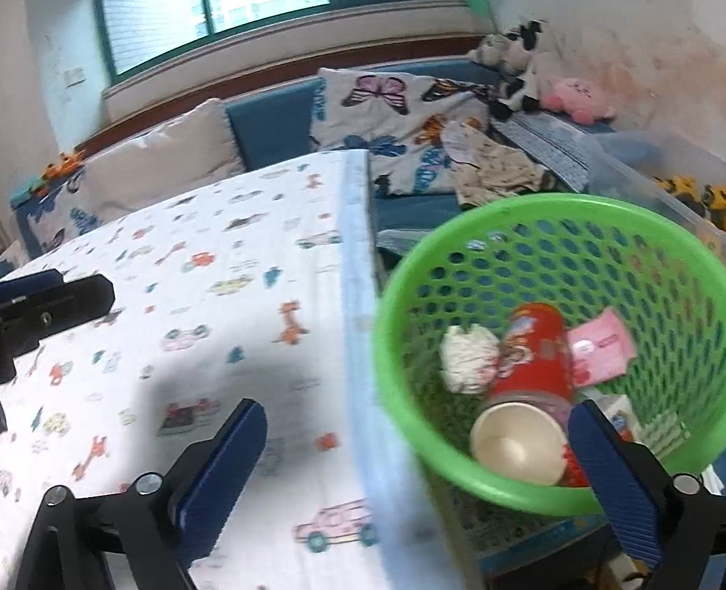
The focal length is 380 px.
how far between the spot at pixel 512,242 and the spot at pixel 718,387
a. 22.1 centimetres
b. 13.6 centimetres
a
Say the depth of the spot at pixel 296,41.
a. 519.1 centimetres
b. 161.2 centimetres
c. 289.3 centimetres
b
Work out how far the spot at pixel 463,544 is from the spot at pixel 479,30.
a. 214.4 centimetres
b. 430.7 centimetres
a
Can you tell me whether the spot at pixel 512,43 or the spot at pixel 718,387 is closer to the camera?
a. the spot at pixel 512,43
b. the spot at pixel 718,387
b
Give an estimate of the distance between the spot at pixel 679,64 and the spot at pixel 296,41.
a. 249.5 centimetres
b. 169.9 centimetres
b
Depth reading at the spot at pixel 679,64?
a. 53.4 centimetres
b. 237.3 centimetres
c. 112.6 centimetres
a
